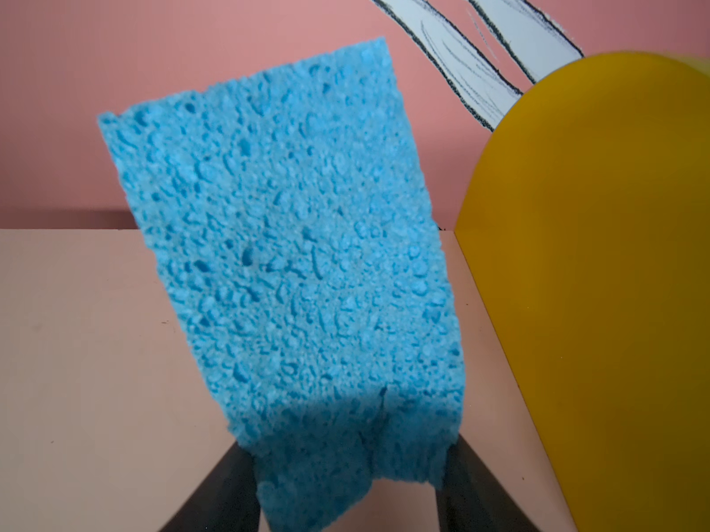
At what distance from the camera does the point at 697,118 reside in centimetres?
8.5

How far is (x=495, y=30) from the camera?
344mm

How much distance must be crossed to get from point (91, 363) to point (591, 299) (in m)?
0.24

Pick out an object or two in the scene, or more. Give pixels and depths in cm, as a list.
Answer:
- light-blue sponge (284,259): 6.9 cm

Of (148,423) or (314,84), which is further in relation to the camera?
(148,423)

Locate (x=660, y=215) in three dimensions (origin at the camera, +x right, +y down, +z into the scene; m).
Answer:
(0.093, -0.015, 0.094)

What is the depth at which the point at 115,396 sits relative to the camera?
14.7 cm

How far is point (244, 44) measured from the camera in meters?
0.34

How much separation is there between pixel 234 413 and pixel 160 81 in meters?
0.43

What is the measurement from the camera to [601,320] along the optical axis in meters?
0.11

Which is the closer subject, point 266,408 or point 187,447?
point 266,408

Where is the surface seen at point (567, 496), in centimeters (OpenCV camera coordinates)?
(9.1, 9.3, 12.7)

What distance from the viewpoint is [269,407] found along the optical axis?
0.07 meters

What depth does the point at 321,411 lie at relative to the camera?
7.6 centimetres

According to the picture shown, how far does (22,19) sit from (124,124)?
18.14 inches

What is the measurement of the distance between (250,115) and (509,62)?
1.338ft

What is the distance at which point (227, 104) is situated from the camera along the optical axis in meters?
0.07

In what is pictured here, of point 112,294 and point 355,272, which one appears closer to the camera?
point 355,272
